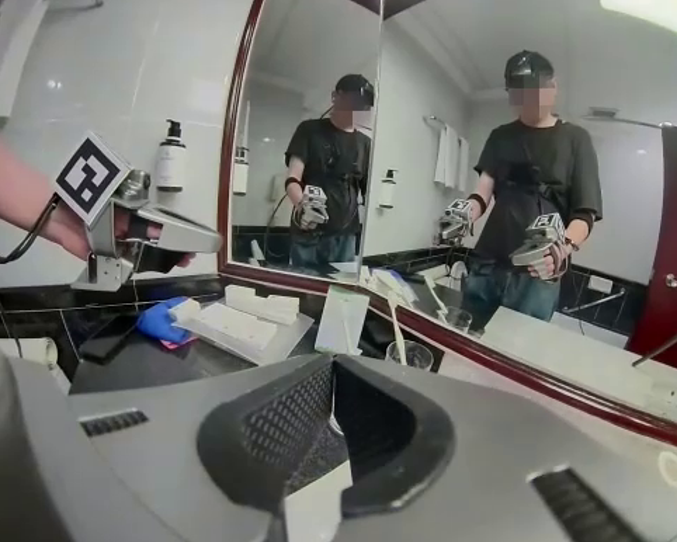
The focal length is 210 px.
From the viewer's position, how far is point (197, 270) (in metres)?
0.526

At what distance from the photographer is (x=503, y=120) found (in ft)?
3.614

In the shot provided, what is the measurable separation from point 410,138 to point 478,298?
0.827m

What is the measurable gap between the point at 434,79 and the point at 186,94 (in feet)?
4.362

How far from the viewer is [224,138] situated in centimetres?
44.9

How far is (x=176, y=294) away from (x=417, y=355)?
60.9cm

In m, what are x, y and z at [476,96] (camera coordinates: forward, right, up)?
(1.166, 1.110, 1.349)

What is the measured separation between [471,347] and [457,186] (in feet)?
4.225

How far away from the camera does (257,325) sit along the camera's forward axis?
43.2 cm

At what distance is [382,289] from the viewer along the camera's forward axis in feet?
1.541

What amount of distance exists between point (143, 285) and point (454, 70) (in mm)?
1990

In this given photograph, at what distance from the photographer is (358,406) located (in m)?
0.093

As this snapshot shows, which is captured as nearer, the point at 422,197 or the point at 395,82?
the point at 395,82

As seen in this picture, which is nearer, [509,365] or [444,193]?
[509,365]

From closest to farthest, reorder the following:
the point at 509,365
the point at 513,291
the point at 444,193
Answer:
the point at 509,365 → the point at 513,291 → the point at 444,193

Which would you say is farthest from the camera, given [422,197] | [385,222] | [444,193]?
[444,193]

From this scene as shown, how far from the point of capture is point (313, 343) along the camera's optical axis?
48.3cm

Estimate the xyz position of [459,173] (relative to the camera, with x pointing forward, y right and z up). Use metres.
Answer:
(1.209, 0.817, 0.636)

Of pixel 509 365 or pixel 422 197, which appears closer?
pixel 509 365

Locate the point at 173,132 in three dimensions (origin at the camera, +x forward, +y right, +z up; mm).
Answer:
(342, -373, 301)

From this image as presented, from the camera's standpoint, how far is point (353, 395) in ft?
0.316

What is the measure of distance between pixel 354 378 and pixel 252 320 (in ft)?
1.335

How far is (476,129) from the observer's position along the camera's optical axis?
126.4cm
